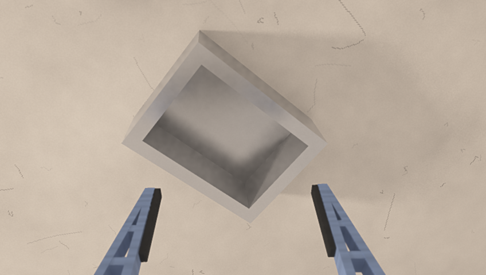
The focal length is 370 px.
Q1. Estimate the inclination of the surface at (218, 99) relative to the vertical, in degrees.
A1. 90

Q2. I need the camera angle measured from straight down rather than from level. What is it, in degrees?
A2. 25

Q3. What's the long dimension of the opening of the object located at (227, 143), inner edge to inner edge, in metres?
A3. 0.069

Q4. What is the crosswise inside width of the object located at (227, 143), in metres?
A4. 0.049

